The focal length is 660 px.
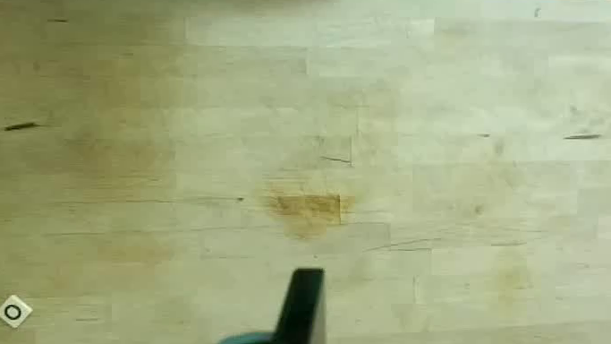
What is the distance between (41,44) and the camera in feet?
1.69

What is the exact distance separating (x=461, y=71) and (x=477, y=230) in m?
0.13

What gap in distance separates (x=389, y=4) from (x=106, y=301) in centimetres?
32.1

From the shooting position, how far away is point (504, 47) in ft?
1.77

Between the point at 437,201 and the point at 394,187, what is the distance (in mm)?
37

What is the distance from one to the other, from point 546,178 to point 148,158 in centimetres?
32.4

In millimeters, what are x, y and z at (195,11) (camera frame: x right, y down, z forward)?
(-82, -121, 523)

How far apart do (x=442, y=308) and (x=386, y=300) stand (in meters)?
0.05

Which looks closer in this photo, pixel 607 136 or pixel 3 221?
pixel 3 221

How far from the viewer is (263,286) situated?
1.723ft

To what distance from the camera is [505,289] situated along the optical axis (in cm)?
53.9

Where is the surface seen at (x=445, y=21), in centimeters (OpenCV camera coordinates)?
(11.4, -12.2, 53.6)

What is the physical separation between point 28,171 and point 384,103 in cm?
27.5

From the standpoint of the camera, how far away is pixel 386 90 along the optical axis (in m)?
0.53

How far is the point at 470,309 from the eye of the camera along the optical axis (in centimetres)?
53.7

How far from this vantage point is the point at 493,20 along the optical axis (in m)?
0.54

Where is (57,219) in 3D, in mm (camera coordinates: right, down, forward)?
(-185, 37, 515)

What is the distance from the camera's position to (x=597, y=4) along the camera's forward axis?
1.785 feet

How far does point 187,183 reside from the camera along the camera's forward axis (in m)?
0.52
